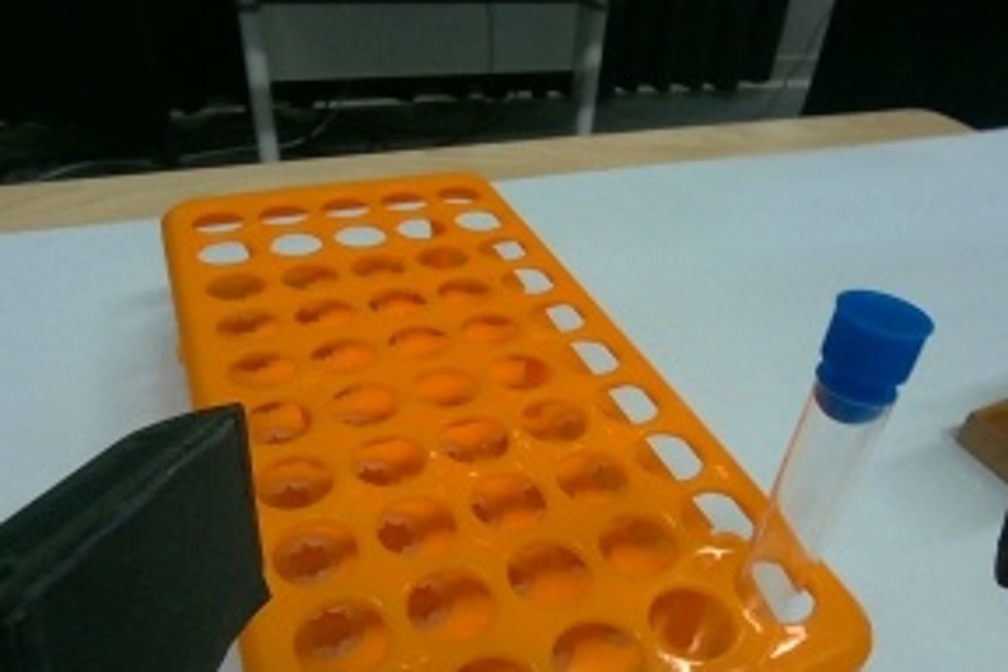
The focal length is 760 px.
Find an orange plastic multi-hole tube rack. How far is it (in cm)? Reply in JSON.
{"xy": [523, 659], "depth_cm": 14.9}
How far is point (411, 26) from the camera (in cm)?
163.2
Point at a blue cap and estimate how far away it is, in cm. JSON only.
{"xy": [880, 330], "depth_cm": 12.4}
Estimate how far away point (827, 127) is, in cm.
61.9
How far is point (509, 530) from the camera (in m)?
0.174
